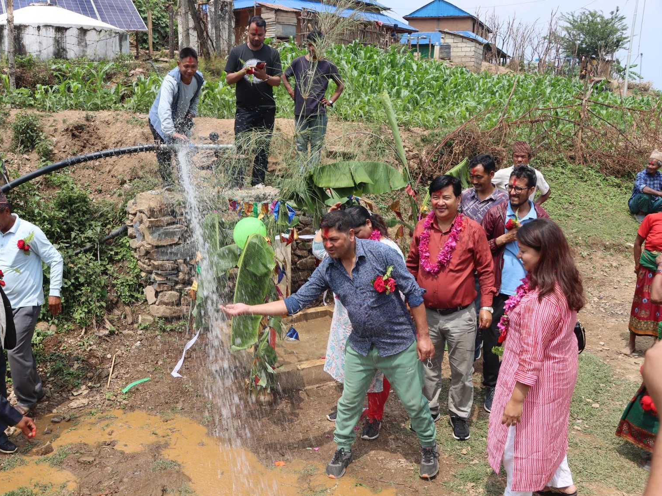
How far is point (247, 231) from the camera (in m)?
4.703
